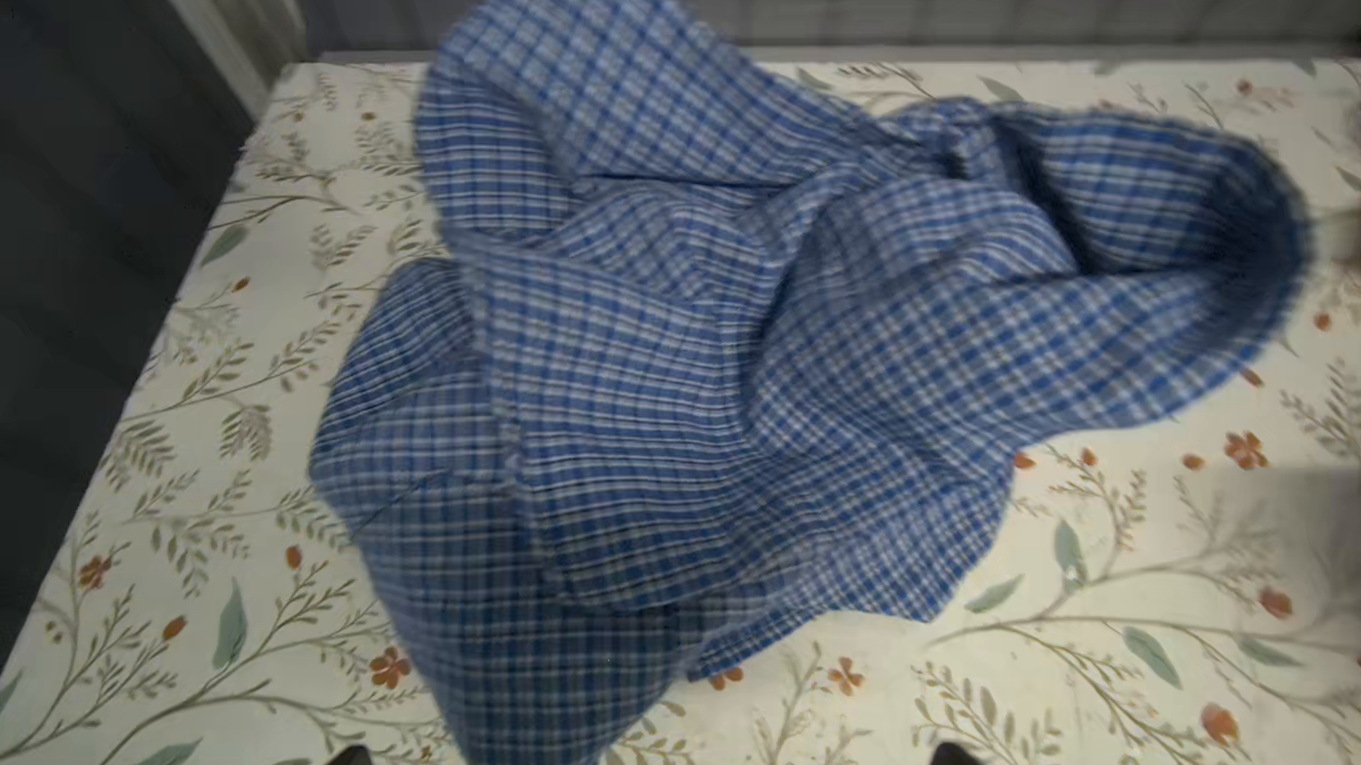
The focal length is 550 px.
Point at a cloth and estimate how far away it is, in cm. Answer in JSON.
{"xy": [677, 425], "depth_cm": 19.0}
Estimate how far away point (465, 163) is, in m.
0.20
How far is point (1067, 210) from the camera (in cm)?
17.6
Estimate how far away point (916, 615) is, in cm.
19.8
